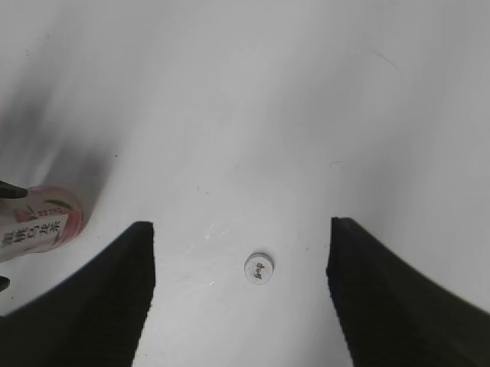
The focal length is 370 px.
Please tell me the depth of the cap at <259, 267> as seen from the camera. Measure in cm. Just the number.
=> 38.7
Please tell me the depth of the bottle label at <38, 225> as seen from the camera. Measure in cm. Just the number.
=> 31.8
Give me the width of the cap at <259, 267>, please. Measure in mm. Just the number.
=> 30
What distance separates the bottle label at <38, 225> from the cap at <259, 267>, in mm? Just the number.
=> 208
